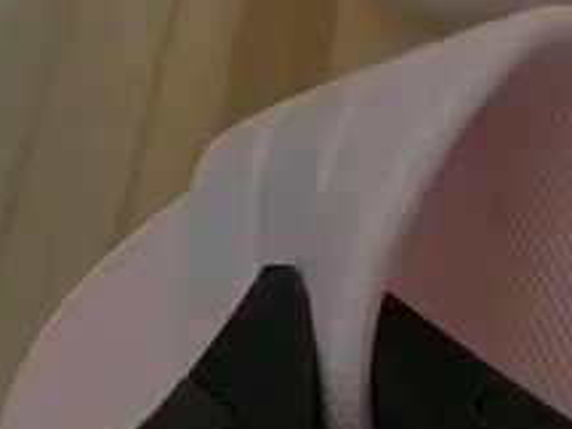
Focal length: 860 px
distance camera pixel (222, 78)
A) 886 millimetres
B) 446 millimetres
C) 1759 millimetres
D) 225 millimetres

D

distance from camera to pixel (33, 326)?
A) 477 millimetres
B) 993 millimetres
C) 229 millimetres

C

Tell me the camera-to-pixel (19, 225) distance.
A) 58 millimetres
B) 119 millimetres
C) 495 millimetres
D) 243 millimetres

D

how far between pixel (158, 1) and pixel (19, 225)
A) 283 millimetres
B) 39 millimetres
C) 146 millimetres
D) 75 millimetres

D

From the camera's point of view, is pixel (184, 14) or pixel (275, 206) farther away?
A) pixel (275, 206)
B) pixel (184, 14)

B

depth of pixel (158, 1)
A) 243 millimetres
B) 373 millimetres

A

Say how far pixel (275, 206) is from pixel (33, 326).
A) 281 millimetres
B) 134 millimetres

B

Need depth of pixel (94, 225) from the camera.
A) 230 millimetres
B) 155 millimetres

A

